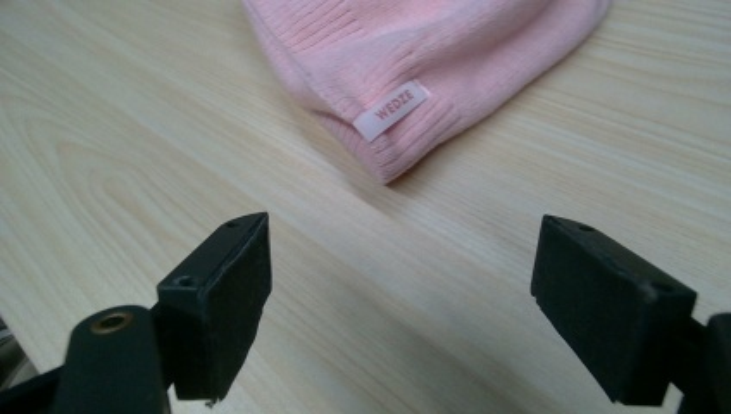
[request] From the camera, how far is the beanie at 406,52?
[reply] Looks like 15.3cm.
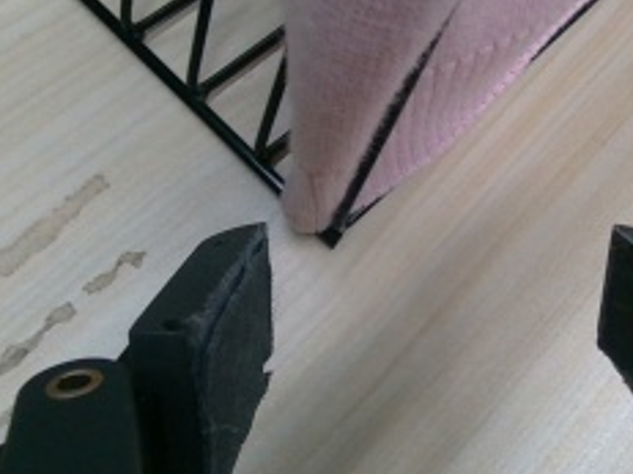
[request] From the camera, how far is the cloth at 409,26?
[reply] Looks like 9.1cm.
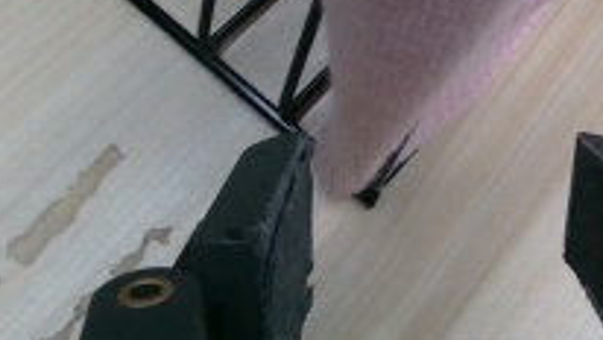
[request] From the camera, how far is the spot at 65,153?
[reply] Looks like 18.7cm.
